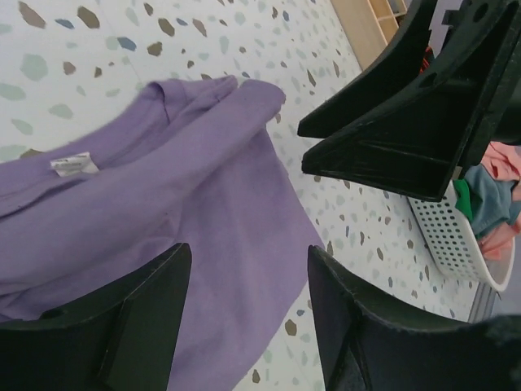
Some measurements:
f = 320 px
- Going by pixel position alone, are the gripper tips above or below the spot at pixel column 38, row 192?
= below
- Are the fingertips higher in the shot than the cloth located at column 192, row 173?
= no
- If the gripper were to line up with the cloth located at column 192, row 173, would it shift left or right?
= left
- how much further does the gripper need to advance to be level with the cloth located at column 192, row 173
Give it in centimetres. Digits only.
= 7.8
